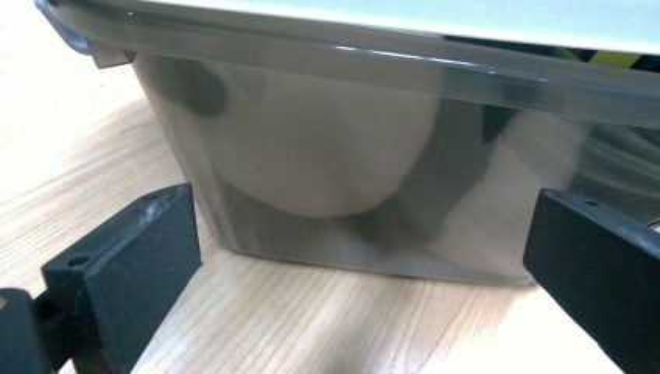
Question: Is point (296, 236) nearer to the point the photo was taken from than point (108, 53)?
(A) No
(B) Yes
Answer: A

Question: distance camera point (95, 172)
(A) 20 cm
(B) 11 cm
Answer: A

Question: What's the range from the camera to point (480, 75)?
(A) 2 cm
(B) 3 cm
(C) 1 cm
(D) 7 cm
Answer: D

Question: Any idea how far point (296, 236) is from point (95, 172)?
(A) 14 cm
(B) 7 cm
Answer: A

Question: depth from camera for point (537, 56)
(A) 7 cm
(B) 2 cm
(C) 4 cm
(D) 15 cm
Answer: A

Question: quick q: point (396, 61) under 5 cm from the cam?
(A) No
(B) Yes
Answer: A

